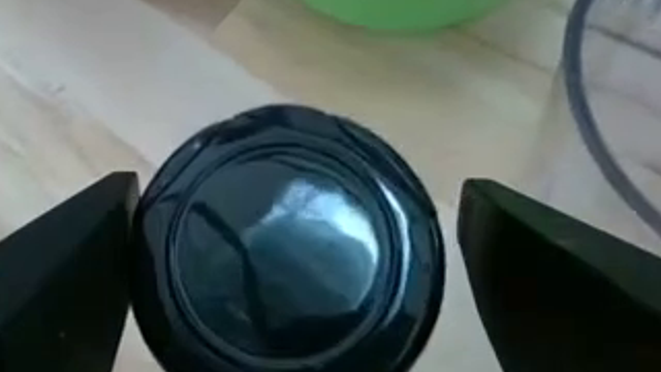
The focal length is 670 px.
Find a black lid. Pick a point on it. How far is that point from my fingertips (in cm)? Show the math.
Where the fingertips would meet: pixel (305, 202), depth ≈ 10.9 cm
Black lid: pixel (288, 234), depth ≈ 9.2 cm
Forward = object depth − fingertip depth = 9.2 − 10.9 = -1.7 cm
Right of the fingertips ≈ -0.4 cm
Down from the fingertips ≈ 0.2 cm
Straight-line distance = √(forward² + right² + down²) = √((-1.7)² + (-0.4)² + 0.2²) = 1.8 cm
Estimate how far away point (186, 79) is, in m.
0.23
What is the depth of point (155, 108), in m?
0.23
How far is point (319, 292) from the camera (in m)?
0.09
